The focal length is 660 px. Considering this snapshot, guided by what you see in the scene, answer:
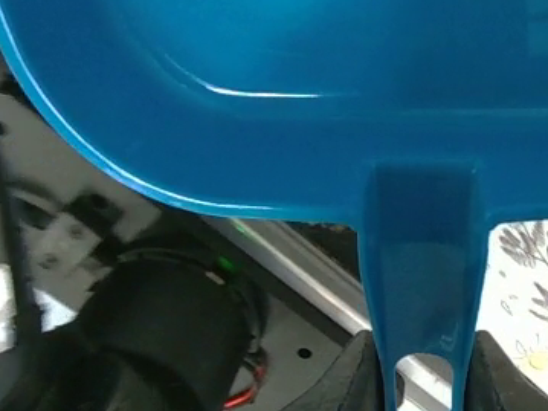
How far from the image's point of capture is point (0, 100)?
258 mm

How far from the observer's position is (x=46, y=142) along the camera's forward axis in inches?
10.32

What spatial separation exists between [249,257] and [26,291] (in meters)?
0.095

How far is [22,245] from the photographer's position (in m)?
0.288

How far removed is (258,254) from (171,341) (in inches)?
2.43

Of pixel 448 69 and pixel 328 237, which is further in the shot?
pixel 328 237

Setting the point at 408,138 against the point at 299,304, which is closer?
the point at 408,138

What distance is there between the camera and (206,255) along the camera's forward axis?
26.4 cm

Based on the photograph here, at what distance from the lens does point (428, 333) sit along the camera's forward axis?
4.63 inches

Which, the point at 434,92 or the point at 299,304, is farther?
the point at 299,304

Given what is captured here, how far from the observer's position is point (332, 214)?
103mm

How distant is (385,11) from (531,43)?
1.00 inches

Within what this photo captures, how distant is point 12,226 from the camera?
0.933 feet

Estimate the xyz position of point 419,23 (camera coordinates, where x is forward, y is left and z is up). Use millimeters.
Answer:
(112, -25, 31)

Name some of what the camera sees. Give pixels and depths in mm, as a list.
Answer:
- blue dustpan (417, 26): 112 mm

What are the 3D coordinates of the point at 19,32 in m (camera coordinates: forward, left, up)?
(0.101, 0.033, 0.023)

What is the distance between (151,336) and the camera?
0.741 ft
